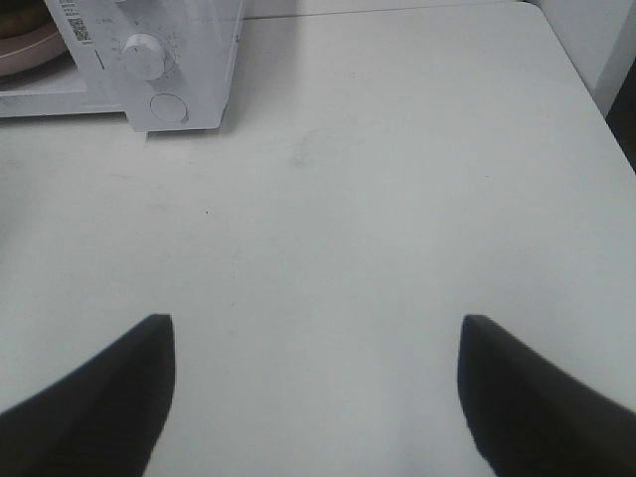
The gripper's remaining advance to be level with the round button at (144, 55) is 35.7 centimeters.
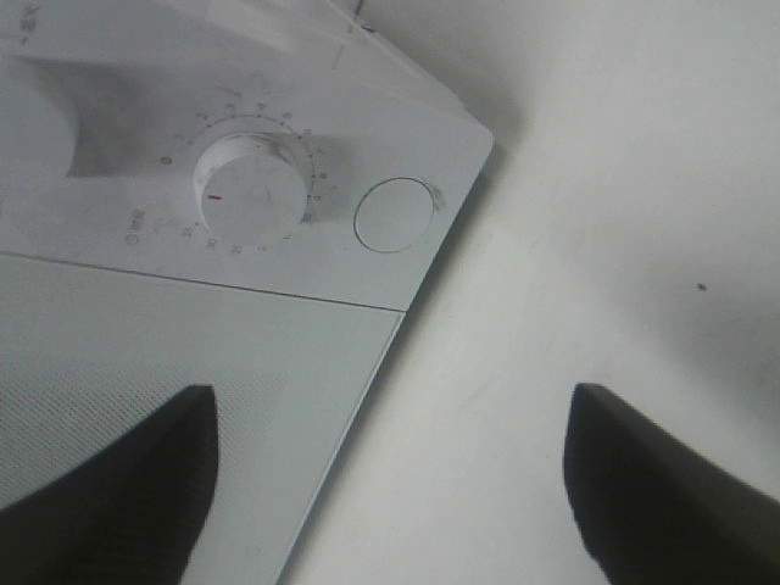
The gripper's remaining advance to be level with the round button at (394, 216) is 14.2 centimeters.
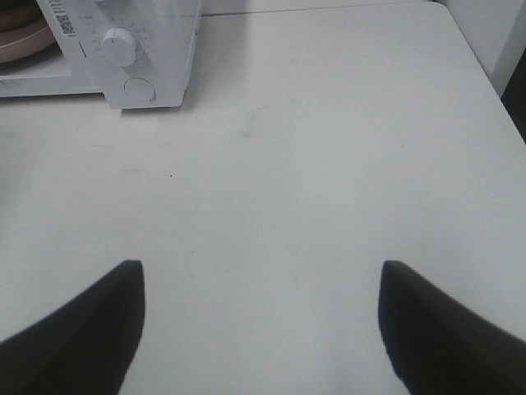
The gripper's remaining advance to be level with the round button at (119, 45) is 35.7 centimeters.
